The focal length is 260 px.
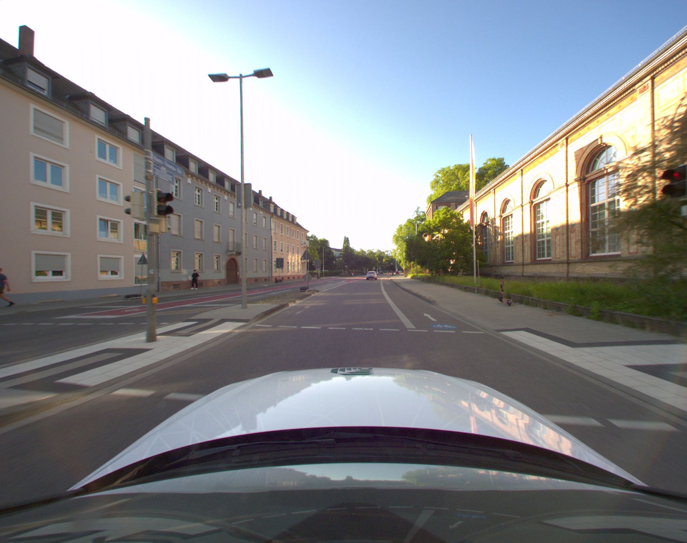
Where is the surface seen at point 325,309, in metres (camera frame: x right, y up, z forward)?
(-0.93, -1.56, 10.33)

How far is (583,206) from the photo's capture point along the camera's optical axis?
48.5ft

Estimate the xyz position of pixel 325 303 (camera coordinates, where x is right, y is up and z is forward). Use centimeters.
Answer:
(-107, -155, 1191)

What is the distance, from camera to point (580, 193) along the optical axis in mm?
14951

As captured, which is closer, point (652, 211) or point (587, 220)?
point (652, 211)

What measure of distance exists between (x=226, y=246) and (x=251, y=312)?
25.8 metres

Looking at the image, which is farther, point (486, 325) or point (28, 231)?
point (28, 231)

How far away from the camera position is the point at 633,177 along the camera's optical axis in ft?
21.4

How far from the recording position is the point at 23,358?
458 cm

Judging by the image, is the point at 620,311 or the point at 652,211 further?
the point at 620,311

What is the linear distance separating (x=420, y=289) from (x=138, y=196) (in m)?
17.9

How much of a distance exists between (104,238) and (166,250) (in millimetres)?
4971

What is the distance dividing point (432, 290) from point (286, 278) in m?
35.2

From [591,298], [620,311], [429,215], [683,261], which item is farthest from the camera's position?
[429,215]

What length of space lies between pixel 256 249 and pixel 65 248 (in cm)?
2304

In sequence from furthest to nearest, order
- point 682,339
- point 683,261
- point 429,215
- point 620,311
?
1. point 429,215
2. point 620,311
3. point 683,261
4. point 682,339

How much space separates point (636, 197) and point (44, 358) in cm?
1257

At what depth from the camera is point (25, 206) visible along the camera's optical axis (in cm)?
1376

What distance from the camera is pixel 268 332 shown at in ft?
21.0

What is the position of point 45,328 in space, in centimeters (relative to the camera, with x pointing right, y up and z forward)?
(-870, -167, 740)

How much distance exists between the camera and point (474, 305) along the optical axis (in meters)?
11.0

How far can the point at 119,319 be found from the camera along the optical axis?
28.5 feet

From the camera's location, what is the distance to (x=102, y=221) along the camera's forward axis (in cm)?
1776
